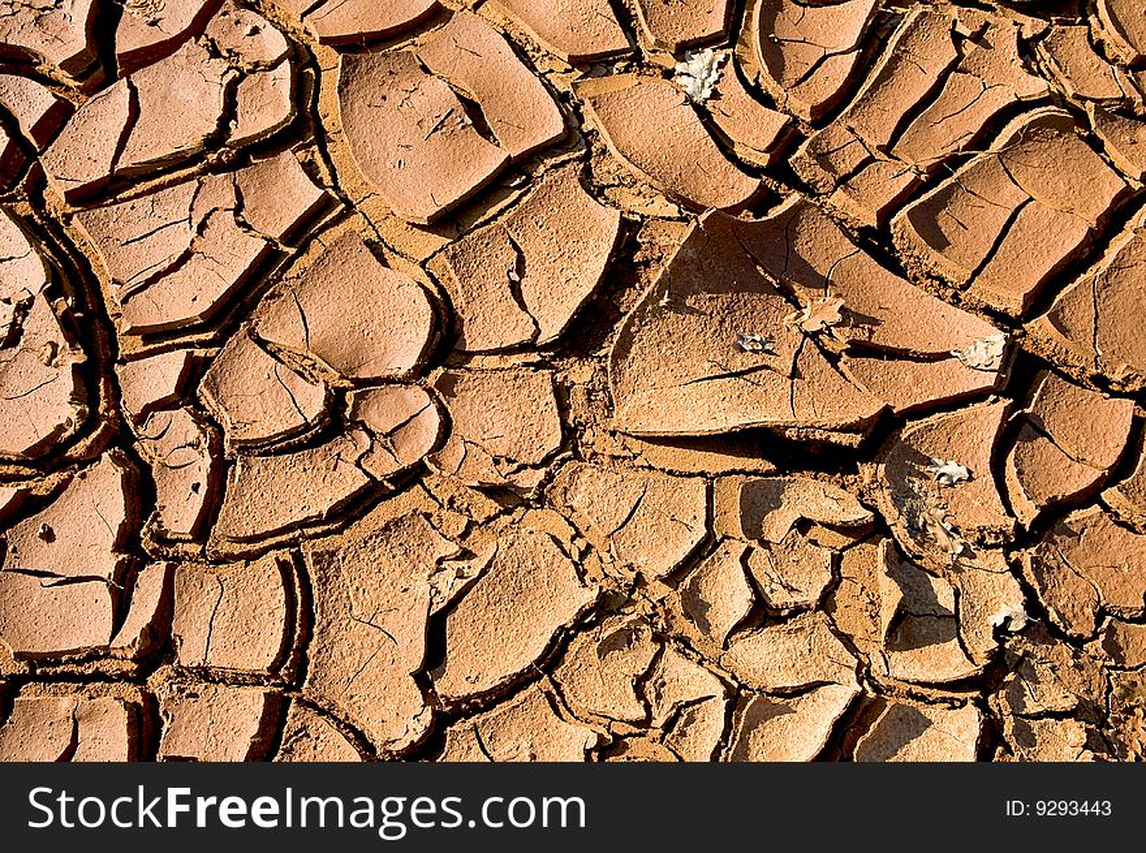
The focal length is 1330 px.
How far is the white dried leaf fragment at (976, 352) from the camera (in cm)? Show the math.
Edge pixels: (952, 356), (1007, 334)
True size ≈ 2.6 cm
Size in the image = sqrt((1007 - 952)^2 + (356 - 334)^2) = 59 px
Depth = focal length * true size / size in the image = 1330 * 2.6 / 59 = 58.6 cm
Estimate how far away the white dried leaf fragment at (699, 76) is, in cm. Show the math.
Edge pixels: (703, 49), (703, 105)
True size ≈ 2.6 cm
Size in the image = 105 - 49 = 56 px
Depth = focal length * true size / size in the image = 1330 * 2.6 / 56 = 61.8 cm
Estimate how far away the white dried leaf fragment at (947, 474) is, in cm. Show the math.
Edge pixels: (927, 470), (972, 477)
True size ≈ 2.0 cm
Size in the image = sqrt((972 - 927)^2 + (477 - 470)^2) = 46 px
Depth = focal length * true size / size in the image = 1330 * 2.0 / 46 = 57.8 cm
